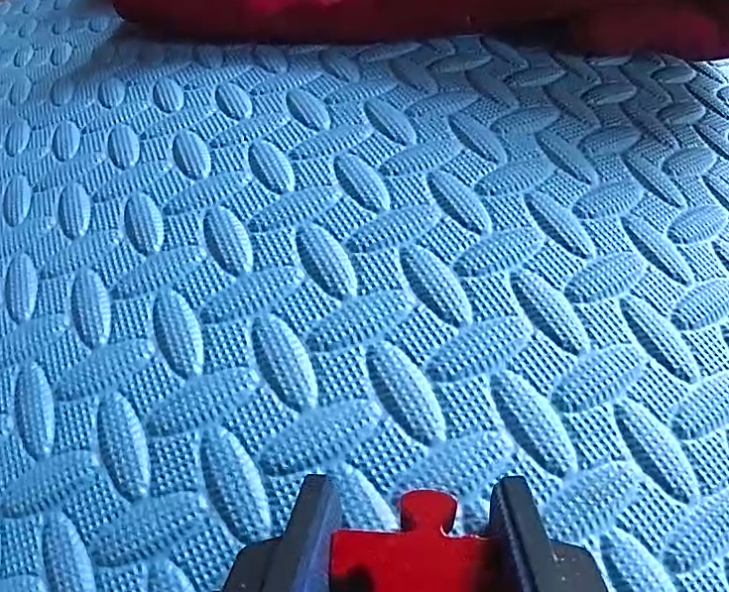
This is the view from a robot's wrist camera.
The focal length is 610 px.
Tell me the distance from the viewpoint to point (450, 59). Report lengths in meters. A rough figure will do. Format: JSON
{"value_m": 0.25}
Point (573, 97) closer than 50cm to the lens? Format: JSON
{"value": true}
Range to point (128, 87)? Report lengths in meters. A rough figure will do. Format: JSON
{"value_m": 0.25}
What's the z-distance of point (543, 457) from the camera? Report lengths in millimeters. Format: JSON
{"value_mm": 133}
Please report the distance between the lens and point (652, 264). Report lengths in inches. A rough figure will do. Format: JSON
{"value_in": 7}
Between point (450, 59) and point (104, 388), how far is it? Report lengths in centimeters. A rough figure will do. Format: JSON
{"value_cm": 19}
